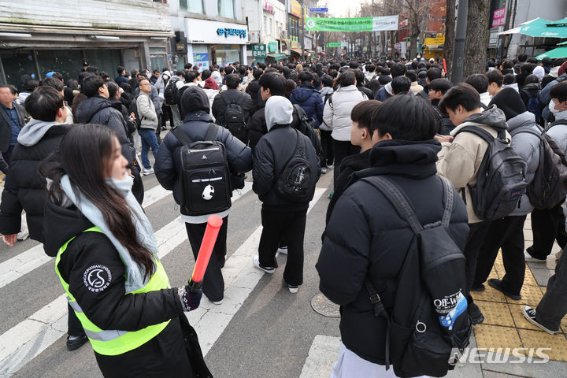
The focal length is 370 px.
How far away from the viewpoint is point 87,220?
4.97ft

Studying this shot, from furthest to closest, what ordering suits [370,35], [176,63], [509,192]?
[370,35] → [176,63] → [509,192]

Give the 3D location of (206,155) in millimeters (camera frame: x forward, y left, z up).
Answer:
(3072, 642, 280)

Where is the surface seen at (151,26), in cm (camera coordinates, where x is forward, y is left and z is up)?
(2025, 727, 896)

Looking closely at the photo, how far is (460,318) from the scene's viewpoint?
5.56 ft

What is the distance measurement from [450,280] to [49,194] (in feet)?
5.82

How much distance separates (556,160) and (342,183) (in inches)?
90.0

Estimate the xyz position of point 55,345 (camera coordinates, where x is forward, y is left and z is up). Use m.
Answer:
(3.21, 2.00, -1.37)

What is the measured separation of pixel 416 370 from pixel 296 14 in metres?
64.5

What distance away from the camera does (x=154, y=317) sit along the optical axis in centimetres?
162

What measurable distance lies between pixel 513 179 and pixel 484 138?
400 mm

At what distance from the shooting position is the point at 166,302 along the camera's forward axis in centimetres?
164

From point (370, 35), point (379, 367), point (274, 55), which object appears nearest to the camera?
point (379, 367)

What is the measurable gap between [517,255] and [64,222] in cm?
367

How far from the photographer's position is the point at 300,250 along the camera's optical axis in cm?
376

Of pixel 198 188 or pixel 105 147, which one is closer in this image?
pixel 105 147

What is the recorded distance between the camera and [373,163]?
1.78 m

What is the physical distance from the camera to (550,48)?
20922 mm

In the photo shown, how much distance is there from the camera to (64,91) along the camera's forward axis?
290 inches

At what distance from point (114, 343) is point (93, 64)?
19463 mm

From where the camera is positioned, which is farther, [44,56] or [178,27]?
[178,27]

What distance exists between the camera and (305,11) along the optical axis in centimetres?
6981

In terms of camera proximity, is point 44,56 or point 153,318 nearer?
point 153,318
